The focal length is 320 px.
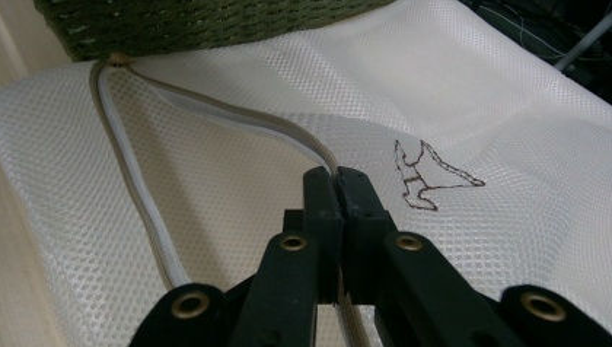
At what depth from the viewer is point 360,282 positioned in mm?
80

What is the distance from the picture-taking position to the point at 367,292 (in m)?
0.080

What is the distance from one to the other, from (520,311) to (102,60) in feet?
0.951

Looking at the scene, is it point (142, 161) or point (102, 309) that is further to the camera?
point (142, 161)

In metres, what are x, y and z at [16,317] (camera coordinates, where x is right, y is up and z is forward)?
(-0.158, -0.078, 0.172)

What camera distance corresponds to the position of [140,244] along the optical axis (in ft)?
0.596

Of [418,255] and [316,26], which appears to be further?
[316,26]

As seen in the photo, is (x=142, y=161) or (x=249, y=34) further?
(x=249, y=34)

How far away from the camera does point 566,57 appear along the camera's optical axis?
1.288 metres

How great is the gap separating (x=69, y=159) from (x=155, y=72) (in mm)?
103

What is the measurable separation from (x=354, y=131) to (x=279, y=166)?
0.222 feet

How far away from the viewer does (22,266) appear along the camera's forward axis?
18.5 cm

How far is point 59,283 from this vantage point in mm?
168

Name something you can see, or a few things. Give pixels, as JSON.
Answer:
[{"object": "mesh bag", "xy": [469, 92]}]

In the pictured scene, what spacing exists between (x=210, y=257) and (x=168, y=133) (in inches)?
3.91

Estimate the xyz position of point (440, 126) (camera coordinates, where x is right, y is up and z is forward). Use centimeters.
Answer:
(12.2, 4.3, 28.6)

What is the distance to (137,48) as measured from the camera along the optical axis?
0.251m

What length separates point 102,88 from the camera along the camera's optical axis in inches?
9.05
